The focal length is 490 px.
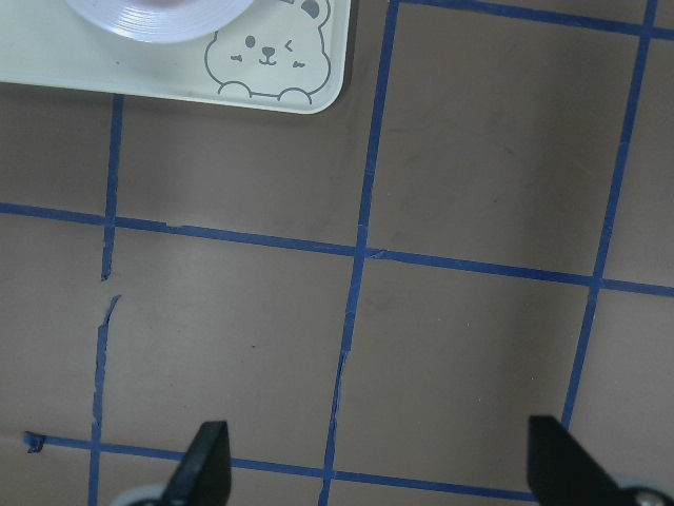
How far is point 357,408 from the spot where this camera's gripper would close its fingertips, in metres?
0.363

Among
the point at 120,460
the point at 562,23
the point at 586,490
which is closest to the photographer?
the point at 586,490

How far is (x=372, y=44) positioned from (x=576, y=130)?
0.210m

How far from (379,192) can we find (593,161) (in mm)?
207

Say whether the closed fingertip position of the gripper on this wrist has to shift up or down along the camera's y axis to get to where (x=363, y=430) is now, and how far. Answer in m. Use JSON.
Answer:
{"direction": "down", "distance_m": 0.128}

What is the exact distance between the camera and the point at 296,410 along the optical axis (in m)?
0.508

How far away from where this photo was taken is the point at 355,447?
51.5 cm

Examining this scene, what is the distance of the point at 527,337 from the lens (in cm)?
49.7

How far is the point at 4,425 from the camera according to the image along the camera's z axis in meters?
0.508

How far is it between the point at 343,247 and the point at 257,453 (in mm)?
237

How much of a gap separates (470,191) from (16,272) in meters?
0.452

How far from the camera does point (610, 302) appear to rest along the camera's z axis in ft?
1.614

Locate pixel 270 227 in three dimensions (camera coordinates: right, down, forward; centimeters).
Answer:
(-6.8, -2.5, 47.9)

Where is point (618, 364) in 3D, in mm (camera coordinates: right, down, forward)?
(287, 114, 502)

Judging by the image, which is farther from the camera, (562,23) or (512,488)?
(512,488)

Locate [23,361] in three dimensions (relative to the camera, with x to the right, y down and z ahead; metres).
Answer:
(-0.320, 0.110, 0.495)

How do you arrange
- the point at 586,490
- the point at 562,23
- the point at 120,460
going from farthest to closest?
1. the point at 120,460
2. the point at 562,23
3. the point at 586,490

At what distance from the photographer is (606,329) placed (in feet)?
1.627

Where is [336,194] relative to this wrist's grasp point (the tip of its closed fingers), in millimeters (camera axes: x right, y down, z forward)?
(-14, -114, 315)

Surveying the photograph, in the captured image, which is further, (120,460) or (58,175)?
(120,460)

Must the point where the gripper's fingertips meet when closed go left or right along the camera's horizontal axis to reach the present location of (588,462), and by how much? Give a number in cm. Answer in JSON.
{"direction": "right", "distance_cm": 4.8}

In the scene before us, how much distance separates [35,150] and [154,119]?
119 mm

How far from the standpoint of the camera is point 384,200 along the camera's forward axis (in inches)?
18.75

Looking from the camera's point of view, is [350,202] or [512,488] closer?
[350,202]

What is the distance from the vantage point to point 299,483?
52.1 cm

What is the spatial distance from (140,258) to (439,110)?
0.322m

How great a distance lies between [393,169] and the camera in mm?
472
